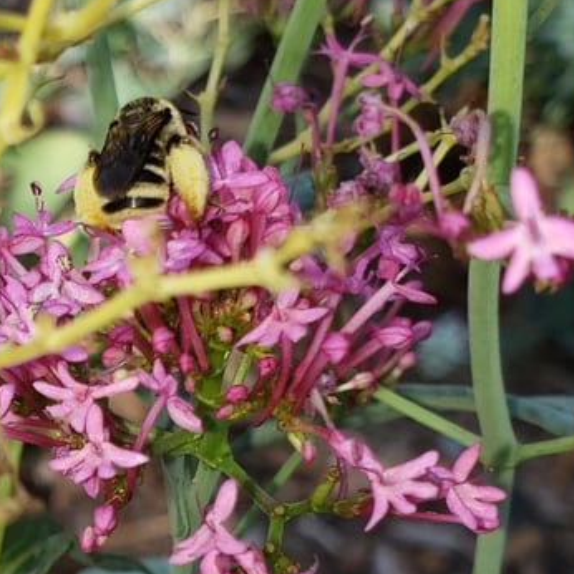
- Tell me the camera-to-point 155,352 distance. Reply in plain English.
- I'd say 23.9 centimetres.
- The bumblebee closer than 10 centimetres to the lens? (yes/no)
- No
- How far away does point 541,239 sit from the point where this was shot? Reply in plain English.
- 20.6 centimetres or so.
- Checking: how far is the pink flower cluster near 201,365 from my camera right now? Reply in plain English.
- Looks like 24.1 centimetres.
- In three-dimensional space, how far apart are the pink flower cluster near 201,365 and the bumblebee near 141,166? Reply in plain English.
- Around 2.3 centimetres, point to point.
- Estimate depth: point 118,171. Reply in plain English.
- Around 23.0 centimetres.
